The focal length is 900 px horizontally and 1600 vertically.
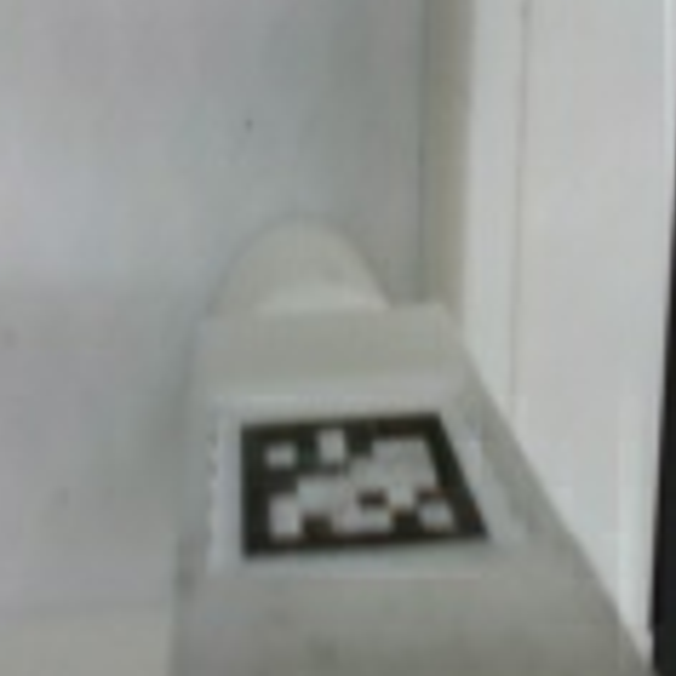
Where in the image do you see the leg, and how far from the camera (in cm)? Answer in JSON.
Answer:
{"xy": [375, 655], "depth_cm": 6.3}

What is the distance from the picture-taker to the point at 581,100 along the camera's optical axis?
11.8 cm

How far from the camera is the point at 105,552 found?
14.4cm

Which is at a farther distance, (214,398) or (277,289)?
(277,289)

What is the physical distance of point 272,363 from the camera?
103 millimetres

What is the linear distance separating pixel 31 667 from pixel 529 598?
9.0 centimetres

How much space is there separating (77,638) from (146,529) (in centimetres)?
1.4

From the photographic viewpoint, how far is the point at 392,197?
0.143 metres

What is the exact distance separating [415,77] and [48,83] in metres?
0.056

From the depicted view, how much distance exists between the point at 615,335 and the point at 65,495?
84 mm

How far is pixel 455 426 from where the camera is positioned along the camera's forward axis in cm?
9.0

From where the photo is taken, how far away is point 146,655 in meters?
0.136

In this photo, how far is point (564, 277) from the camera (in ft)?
0.397

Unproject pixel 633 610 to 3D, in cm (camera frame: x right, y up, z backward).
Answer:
(4.1, -2.1, -12.8)

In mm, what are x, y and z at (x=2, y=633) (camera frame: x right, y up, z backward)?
(-52, -26, -140)

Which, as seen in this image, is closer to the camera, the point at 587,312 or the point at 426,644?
the point at 426,644

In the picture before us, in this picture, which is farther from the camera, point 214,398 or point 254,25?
point 254,25

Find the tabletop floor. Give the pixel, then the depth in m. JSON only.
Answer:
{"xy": [2, 226], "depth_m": 0.135}

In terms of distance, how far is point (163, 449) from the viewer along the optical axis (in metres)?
0.143
